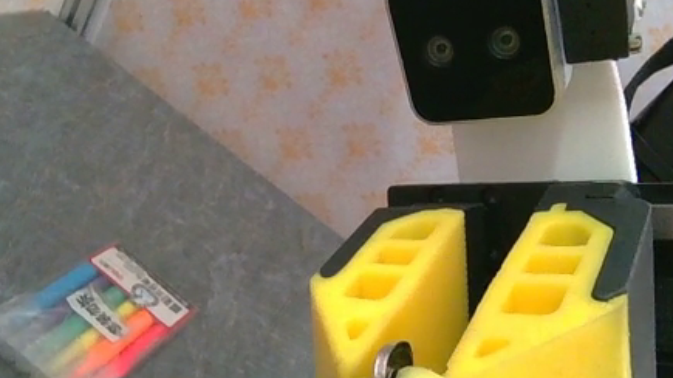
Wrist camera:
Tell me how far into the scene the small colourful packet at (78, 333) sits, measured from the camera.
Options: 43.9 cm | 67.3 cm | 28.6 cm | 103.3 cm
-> 43.9 cm
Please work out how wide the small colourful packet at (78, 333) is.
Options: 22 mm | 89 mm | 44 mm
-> 89 mm
